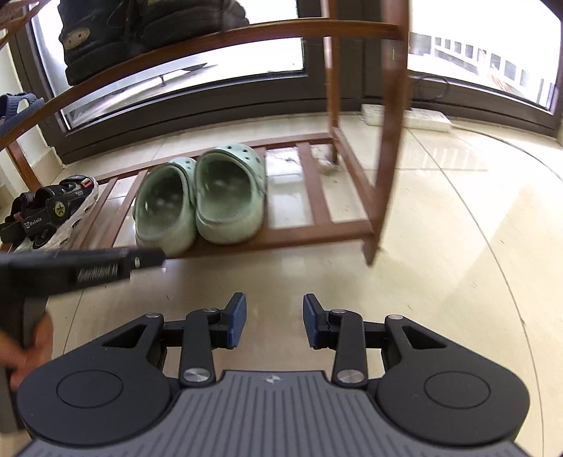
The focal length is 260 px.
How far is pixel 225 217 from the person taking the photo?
25.3 cm

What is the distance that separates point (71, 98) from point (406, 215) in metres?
0.410

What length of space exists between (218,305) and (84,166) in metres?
0.679

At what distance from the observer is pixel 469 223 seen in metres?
0.314

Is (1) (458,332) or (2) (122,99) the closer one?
(1) (458,332)

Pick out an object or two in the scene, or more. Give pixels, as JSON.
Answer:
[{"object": "white power strip", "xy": [408, 116]}, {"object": "blue sandal", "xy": [17, 109]}]

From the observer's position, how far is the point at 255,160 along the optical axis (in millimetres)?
294

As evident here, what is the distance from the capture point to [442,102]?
53.9 centimetres

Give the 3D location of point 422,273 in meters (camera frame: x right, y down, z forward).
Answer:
(0.176, 0.043, 0.274)

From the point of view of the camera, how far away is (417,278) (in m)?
0.271

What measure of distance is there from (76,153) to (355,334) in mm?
926

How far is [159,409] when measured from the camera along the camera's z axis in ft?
0.142

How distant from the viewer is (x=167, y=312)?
27.8cm

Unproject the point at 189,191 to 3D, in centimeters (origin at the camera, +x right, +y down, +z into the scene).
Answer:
(-9.2, -4.9, 27.1)

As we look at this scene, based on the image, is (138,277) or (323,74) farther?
(323,74)

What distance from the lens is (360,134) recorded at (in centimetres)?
51.4

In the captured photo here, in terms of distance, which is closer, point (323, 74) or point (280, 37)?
point (280, 37)
